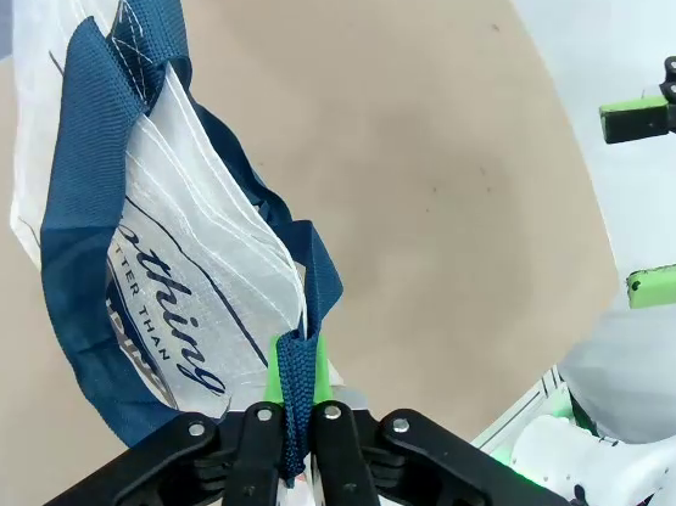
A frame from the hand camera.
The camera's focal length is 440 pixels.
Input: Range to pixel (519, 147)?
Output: 53.0 centimeters
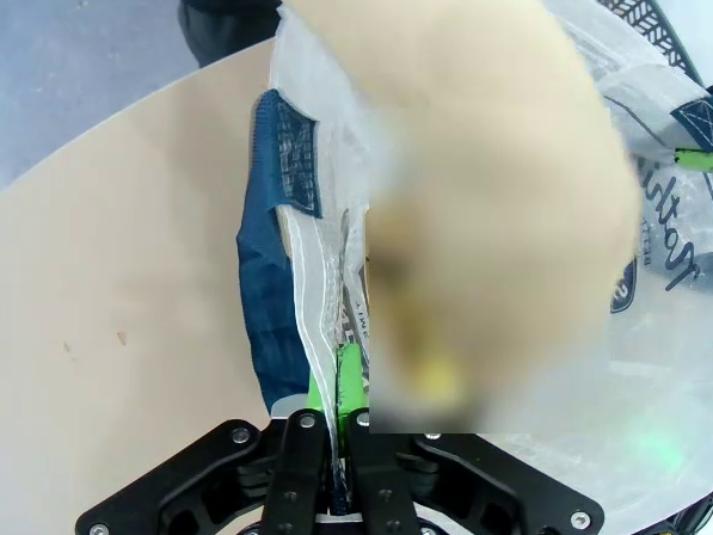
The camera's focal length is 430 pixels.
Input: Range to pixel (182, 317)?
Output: 35.4 centimeters
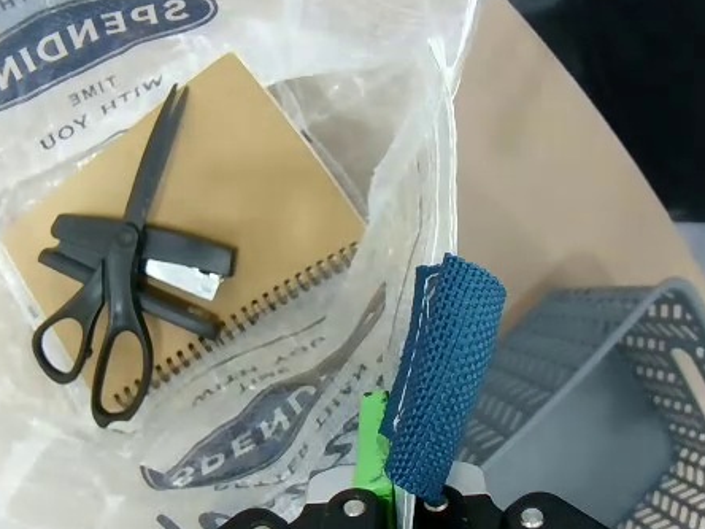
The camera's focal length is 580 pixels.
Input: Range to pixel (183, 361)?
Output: 32.1 centimeters
